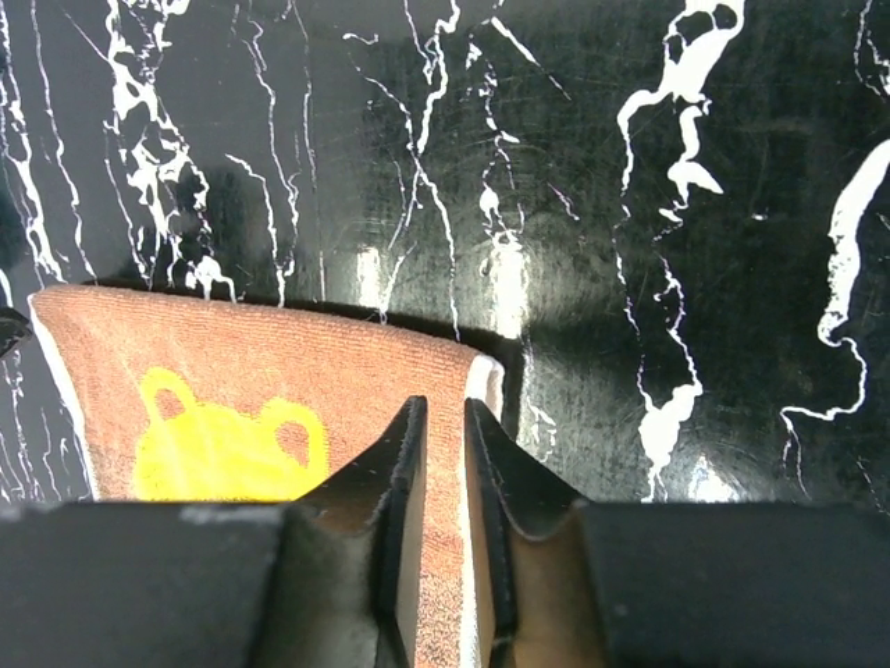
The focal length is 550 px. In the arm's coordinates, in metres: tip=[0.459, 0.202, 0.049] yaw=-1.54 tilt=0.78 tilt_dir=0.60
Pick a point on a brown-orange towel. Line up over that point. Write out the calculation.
Brown-orange towel: at (196, 397)
Spot straight below the gripper: (483, 384)
Error right in the image ≈ -0.144 m
Error up in the image ≈ -0.028 m
Image right, in the arm's axes = (cos(yaw), sin(yaw)) = (cos(-1.54), sin(-1.54)) = (0.031, -1.000)
Image up, in the arm's axes = (-sin(yaw), cos(yaw)) = (1.000, 0.031)
Move = error right × image right + error up × image up = -0.144 × (0.031, -1.000) + (-0.028) × (1.000, 0.031) = (-0.032, 0.143) m
Target = tip + move = (0.459, 0.202) + (-0.032, 0.143) = (0.427, 0.345) m
Length of the move = √((-0.032)² + 0.143²) = 0.147 m
Lined up before the move (within 0.02 m)? 0.147 ≥ 0.02, so no
